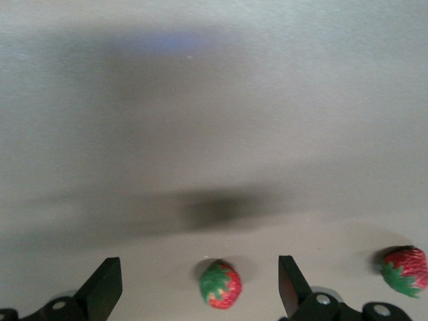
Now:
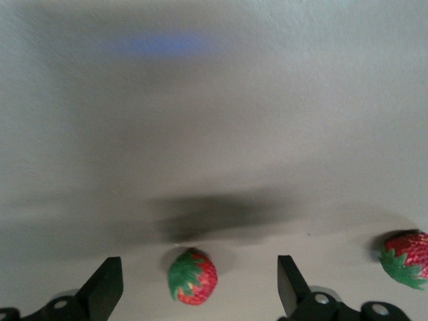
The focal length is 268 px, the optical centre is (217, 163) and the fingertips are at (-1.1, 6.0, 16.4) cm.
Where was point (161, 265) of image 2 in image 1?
[193, 274]
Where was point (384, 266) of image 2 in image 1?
[385, 278]
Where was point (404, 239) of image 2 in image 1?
[401, 254]
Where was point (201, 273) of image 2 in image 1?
[229, 281]
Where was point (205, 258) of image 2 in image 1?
[231, 268]
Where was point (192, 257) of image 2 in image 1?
[221, 267]
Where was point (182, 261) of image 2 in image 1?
[213, 270]
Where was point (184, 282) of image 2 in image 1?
[215, 288]
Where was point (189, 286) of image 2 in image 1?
[219, 291]
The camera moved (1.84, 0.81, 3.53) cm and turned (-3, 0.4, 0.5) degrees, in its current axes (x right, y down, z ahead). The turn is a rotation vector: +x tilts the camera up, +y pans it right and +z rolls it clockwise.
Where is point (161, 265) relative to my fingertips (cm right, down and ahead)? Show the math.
Match in image 1: (193, 274)
Lens distortion: small
Without the rotation = (193, 274) rotated by (3, -0.4, -0.5) degrees = (193, 258)
Parallax in x = 193 - 161 = 32 px
Pixels from centre = 193 - 217 = -24 px
Depth = (focal length * move right - pixels from centre * move ahead) / parallax = (268 * 1.84 - (-24) * 3.53) / 32 = (493.12 - (-84.72)) / 32 = 577.84 / 32 = 18.1 cm
Right of the camera = (x - centre x) * depth / focal length = (161 - 217) * 18.1 / 268 = -3.8 cm
Down from the camera = (y - centre y) * depth / focal length = (265 - 163) * 18.1 / 268 = 6.9 cm
Offset = (right, down, depth) - fingertips = (-3.8, 6.9, 18.1) - (-1.1, 6.0, 16.4) = (-2.7, 0.9, 1.7) cm
Between the fingers? no
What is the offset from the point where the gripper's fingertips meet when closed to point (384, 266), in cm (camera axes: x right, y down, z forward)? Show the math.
Match in image 1: (385, 278)
Lens distortion: small
Without the rotation = (385, 278) rotated by (3, -0.4, -0.5) degrees = (380, 260)
Parallax in y = 260 - 266 = -6 px, too small to triangulate
Estimated depth ≈ 17.8 cm
Right of the camera ≈ 11.2 cm
Down from the camera ≈ 7.0 cm
Offset = (right, down, depth) - fingertips = (11.2, 7.0, 17.8) - (-1.1, 6.0, 16.4) = (12.3, 1.0, 1.4) cm
Between the fingers? no
